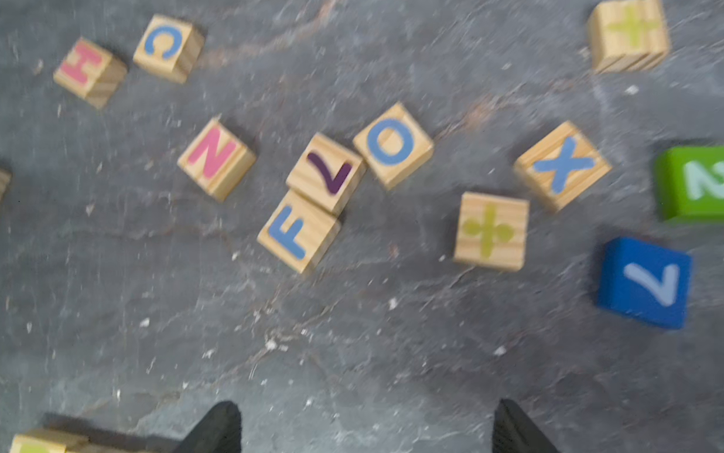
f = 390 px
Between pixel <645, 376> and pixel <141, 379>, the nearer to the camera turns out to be pixel <645, 376>.
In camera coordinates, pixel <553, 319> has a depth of eighteen centimetres.
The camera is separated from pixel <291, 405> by twenty centimetres.
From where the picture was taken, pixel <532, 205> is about nineteen centimetres away.
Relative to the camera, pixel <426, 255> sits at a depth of twenty centimetres.
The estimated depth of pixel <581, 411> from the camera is seventeen centimetres.
